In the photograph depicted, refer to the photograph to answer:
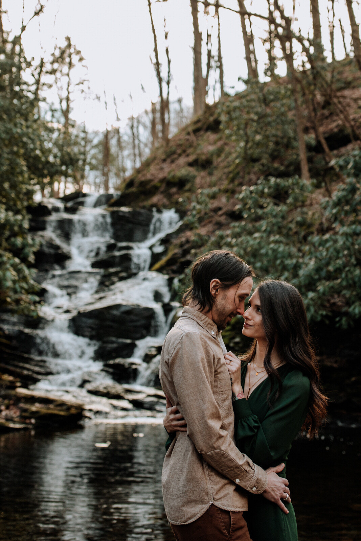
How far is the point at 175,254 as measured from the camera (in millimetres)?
19312

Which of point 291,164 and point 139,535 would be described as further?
point 291,164

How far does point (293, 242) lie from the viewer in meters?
11.3

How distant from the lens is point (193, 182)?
24125 millimetres

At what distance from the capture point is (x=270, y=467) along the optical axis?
2.09 metres

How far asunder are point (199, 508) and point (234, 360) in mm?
670

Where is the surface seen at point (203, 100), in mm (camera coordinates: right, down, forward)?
(1543, -11550, 31609)

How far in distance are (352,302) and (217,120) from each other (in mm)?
20010

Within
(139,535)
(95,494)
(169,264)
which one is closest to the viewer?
(139,535)

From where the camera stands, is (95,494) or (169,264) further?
(169,264)

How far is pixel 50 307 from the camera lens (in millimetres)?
17719

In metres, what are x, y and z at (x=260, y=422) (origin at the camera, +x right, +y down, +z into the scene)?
(0.37, 0.70, 2.15)

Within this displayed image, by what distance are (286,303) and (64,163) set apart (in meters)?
17.5

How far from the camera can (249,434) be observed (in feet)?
6.61

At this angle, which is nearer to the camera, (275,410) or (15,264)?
(275,410)

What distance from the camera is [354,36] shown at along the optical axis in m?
11.2

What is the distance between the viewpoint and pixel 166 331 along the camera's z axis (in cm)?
1584

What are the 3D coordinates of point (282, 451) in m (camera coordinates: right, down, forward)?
(0.45, 0.80, 2.06)

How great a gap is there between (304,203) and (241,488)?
38.5 ft

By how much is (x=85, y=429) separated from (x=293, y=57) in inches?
462

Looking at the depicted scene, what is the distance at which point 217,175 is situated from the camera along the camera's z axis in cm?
2311

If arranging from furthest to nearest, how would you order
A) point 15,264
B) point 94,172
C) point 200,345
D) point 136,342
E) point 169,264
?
point 94,172
point 169,264
point 136,342
point 15,264
point 200,345

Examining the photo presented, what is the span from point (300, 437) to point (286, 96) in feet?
37.7
